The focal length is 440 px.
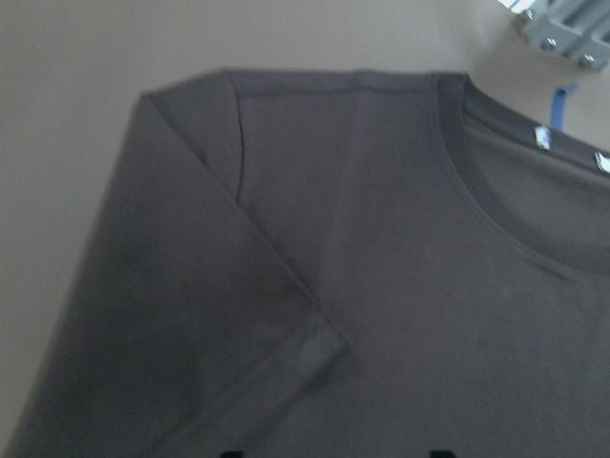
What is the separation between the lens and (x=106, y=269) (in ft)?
0.66

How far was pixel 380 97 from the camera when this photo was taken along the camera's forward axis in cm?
27.3

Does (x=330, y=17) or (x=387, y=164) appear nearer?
(x=387, y=164)

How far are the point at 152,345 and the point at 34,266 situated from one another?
6.2 cm

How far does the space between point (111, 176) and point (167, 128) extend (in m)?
0.04

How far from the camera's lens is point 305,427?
0.661 feet

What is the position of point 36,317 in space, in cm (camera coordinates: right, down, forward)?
(-11.5, 3.7, 18.9)

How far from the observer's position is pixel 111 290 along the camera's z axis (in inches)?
7.87

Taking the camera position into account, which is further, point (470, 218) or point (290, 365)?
point (470, 218)

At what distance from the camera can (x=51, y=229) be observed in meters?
0.20

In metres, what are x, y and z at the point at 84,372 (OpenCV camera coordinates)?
(-0.093, 0.059, 0.186)

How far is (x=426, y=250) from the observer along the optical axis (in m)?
0.25

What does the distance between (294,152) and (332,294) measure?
0.08m

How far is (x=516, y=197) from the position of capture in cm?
27.6

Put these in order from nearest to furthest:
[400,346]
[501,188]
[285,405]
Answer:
[285,405], [400,346], [501,188]

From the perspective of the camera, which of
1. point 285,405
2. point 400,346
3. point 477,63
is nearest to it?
point 285,405

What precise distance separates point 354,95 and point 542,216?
0.14 meters

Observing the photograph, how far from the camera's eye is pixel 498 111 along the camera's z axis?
0.29 meters

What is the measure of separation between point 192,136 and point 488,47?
0.716 ft

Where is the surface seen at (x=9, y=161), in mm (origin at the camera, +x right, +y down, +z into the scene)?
(-138, -33, 206)

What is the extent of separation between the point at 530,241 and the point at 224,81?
20.3 cm

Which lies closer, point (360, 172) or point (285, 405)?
point (285, 405)

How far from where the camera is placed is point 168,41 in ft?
0.81
